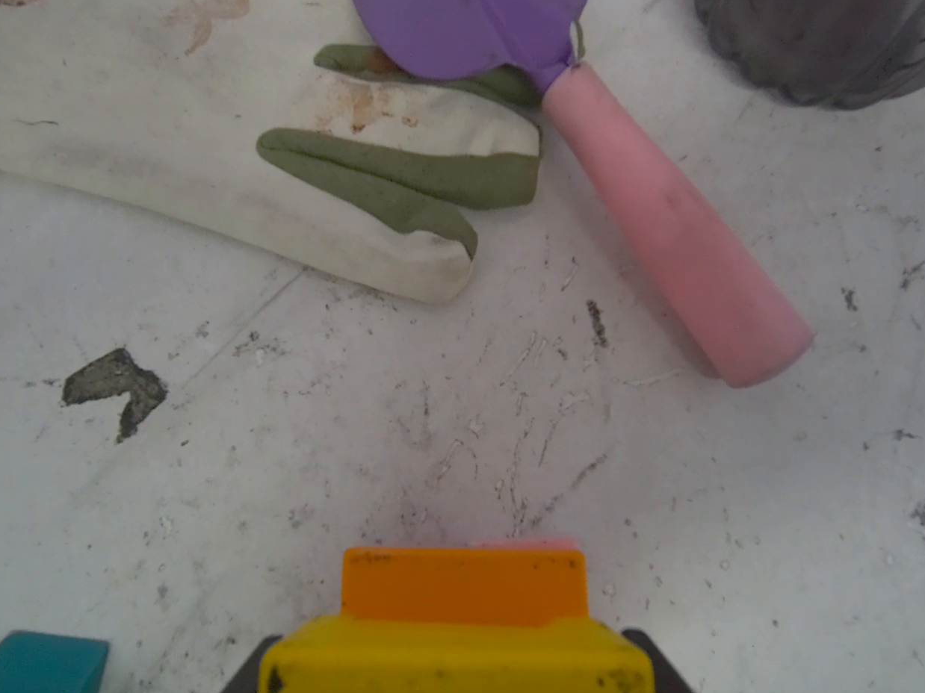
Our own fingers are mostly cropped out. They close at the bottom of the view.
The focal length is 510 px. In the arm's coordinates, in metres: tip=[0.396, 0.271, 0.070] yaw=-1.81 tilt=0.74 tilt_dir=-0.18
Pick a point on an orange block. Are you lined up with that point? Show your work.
Orange block: pixel (525, 588)
Spot straight below the gripper: (444, 657)
Offset right in the picture ~ 0.017 m
Offset up in the picture ~ 0.009 m
Picture right, in the arm's axes = (cos(yaw), sin(yaw)) = (cos(-1.81), sin(-1.81)) = (-0.237, -0.972)
Picture up, in the arm's axes = (-sin(yaw), cos(yaw)) = (0.972, -0.237)
Move = offset right * picture right + offset up * picture up = 0.017 * (-0.237, -0.972) + 0.009 * (0.972, -0.237) = (0.005, -0.019) m
Target = tip + move = (0.396, 0.271) + (0.005, -0.019) = (0.401, 0.252) m
Length of the move = sqrt(0.005**2 + (-0.019)**2) = 0.01965 m
Lined up (within 0.02 m)? 0.01965 < 0.02, so yes
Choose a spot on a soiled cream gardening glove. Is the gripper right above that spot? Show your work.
Soiled cream gardening glove: pixel (166, 75)
Spot straight below the gripper: (444, 657)
Offset right in the picture ~ -0.098 m
Offset up in the picture ~ 0.164 m
Picture right, in the arm's axes = (cos(yaw), sin(yaw)) = (cos(-1.81), sin(-1.81)) = (-0.237, -0.972)
Picture up, in the arm's axes = (-sin(yaw), cos(yaw)) = (0.972, -0.237)
Move = offset right * picture right + offset up * picture up = -0.098 * (-0.237, -0.972) + 0.164 * (0.972, -0.237) = (0.183, 0.056) m
Target = tip + move = (0.396, 0.271) + (0.183, 0.056) = (0.579, 0.327) m
Length of the move = sqrt(0.183**2 + 0.056**2) = 0.191 m
Lined up (within 0.02 m)? 0.191 >= 0.02, so no
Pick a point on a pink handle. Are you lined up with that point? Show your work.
Pink handle: pixel (749, 331)
Spot straight below the gripper: (444, 657)
Offset right in the picture ~ 0.082 m
Offset up in the picture ~ 0.069 m
Picture right, in the arm's axes = (cos(yaw), sin(yaw)) = (cos(-1.81), sin(-1.81)) = (-0.237, -0.972)
Picture up, in the arm's axes = (-sin(yaw), cos(yaw)) = (0.972, -0.237)
Move = offset right * picture right + offset up * picture up = 0.082 * (-0.237, -0.972) + 0.069 * (0.972, -0.237) = (0.048, -0.096) m
Target = tip + move = (0.396, 0.271) + (0.048, -0.096) = (0.444, 0.175) m
Length of the move = sqrt(0.048**2 + (-0.096)**2) = 0.107 m
Lined up (within 0.02 m)? 0.107 >= 0.02, so no
